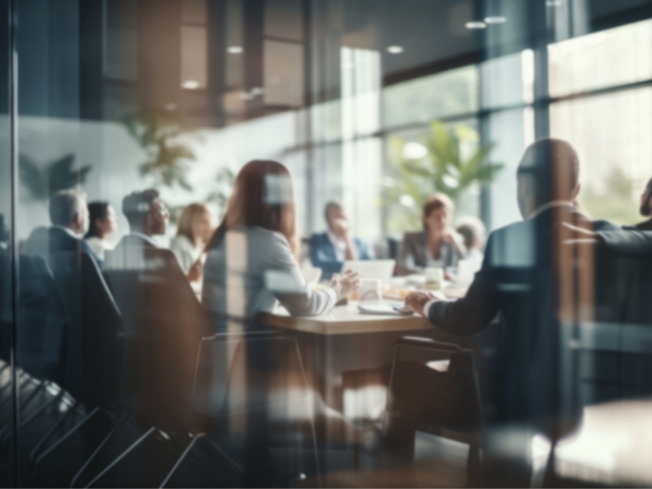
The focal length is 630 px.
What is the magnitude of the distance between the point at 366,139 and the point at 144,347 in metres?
1.08

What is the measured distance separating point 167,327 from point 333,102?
3.21ft

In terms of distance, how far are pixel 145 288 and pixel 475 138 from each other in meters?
1.29

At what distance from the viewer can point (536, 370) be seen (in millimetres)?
2051

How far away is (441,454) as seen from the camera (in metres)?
2.30

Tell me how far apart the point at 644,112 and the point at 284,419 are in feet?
5.31

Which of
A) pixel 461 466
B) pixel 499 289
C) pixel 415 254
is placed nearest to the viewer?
pixel 499 289

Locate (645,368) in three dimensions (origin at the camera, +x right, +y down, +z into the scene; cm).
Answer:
(105, 41, 200)

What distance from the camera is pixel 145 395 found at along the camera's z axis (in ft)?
7.27

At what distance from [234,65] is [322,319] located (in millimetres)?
918

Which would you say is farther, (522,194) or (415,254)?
(415,254)

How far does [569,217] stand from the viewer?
197 cm

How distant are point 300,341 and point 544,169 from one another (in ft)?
3.31

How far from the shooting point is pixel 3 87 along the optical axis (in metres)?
2.51

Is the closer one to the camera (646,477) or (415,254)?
(646,477)

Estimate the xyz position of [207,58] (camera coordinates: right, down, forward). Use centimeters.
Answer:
(-39, -62, 212)

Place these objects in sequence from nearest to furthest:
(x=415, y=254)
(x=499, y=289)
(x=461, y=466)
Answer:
(x=499, y=289)
(x=461, y=466)
(x=415, y=254)

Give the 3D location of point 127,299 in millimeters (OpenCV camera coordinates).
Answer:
(-685, 189, 2208)

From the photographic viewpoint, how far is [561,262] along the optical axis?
196cm

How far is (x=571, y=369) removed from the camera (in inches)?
81.0

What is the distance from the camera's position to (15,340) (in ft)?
8.29

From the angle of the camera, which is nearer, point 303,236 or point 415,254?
point 303,236

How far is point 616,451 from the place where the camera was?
6.72 feet
